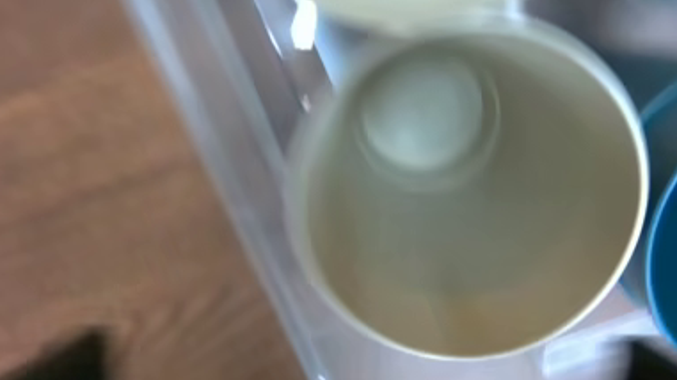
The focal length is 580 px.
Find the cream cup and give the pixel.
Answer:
[466, 192]

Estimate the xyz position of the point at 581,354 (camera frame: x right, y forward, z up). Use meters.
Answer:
(0.164, 0.387, -0.111)

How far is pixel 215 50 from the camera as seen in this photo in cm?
33.9

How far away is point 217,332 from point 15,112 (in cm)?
18.9

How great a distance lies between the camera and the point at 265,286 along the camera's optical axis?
38.7 centimetres

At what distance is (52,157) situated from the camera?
1.203 feet

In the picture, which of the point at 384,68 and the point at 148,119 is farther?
the point at 148,119

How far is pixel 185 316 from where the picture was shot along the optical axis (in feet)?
1.30

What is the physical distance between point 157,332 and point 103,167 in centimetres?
11.8

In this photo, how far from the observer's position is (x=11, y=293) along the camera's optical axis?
0.40 meters

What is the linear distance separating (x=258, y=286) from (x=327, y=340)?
0.06m

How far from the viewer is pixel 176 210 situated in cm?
37.3

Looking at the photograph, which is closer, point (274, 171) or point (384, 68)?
point (384, 68)

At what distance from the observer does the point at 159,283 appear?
391 millimetres

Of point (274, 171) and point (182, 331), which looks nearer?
point (274, 171)

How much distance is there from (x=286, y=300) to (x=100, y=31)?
0.667 ft

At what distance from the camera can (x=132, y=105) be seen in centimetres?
35.3

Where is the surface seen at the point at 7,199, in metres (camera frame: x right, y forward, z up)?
(-0.209, 0.378, -0.006)
